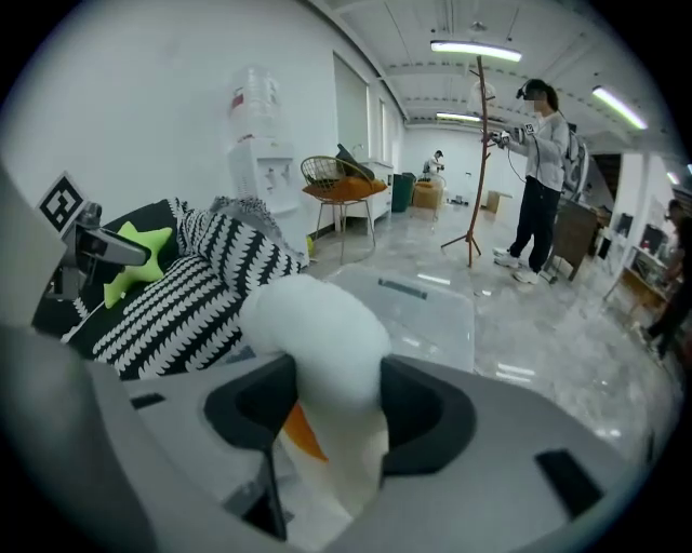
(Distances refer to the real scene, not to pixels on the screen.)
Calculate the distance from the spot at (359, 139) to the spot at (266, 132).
2.18 m
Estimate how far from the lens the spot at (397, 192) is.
2.55 m
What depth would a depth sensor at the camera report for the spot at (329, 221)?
1.83 m
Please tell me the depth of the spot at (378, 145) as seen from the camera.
2.80 m
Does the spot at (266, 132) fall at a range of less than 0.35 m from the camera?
No
